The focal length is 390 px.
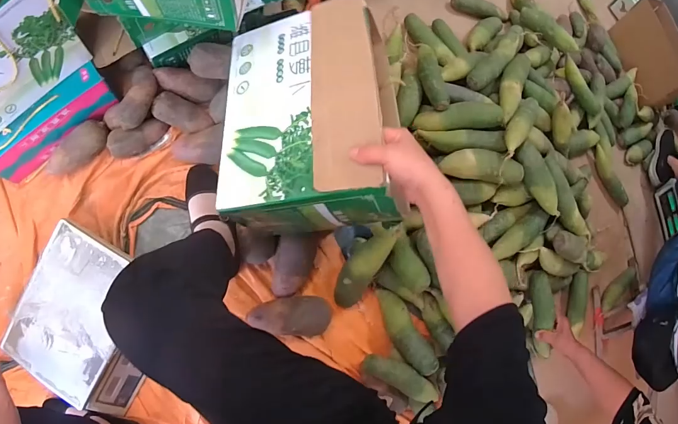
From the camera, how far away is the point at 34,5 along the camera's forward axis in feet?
1.37

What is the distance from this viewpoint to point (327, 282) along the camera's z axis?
80.9 centimetres

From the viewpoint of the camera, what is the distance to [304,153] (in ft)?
1.70

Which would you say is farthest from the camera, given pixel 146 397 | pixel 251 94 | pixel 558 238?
pixel 558 238

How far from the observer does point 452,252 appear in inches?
16.48

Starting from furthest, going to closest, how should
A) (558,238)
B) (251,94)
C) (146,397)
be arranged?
(558,238) > (146,397) > (251,94)

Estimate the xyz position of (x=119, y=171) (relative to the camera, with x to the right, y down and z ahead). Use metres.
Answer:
(-0.474, -0.085, 0.741)

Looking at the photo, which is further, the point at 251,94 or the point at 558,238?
the point at 558,238

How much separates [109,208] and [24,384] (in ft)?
1.65

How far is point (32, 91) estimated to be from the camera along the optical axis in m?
0.57

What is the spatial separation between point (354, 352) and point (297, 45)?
61.4 centimetres

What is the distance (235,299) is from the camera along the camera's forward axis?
757mm

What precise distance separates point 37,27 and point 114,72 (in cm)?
27.9

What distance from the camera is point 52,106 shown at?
1.985ft

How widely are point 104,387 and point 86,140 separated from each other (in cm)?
53.3

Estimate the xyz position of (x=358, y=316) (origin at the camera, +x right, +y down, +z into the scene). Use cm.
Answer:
(4.8, 22.2, 80.9)

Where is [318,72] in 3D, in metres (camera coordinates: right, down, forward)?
(-0.024, -0.203, 0.541)

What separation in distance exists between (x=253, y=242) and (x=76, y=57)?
52.4 cm

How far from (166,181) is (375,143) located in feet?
1.65

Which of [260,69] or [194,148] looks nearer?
[260,69]

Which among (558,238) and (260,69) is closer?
(260,69)

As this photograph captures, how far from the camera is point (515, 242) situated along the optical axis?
30.70 inches

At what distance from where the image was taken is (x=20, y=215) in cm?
67.2
